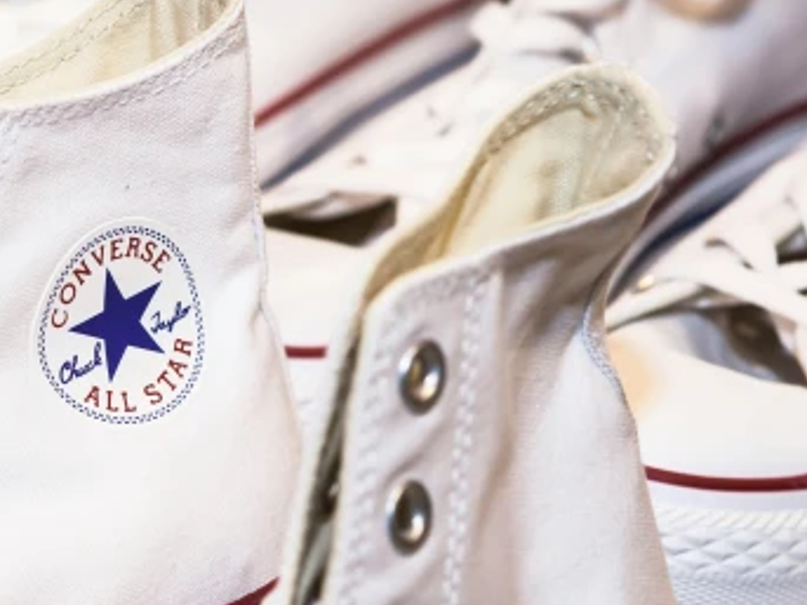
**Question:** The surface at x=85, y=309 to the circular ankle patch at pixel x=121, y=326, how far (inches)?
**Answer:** They're about 0.3 inches apart.

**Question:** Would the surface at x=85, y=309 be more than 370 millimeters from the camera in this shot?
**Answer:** Yes

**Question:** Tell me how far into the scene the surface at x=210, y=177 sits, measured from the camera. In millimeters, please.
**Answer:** It's 608 millimeters away.

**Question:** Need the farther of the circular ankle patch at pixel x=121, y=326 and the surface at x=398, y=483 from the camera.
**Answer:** It's the circular ankle patch at pixel x=121, y=326.

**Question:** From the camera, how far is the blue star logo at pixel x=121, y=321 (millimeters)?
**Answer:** Close to 607 millimeters.

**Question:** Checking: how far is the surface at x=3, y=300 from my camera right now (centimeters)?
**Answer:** The surface at x=3, y=300 sits about 59.8 centimeters away.

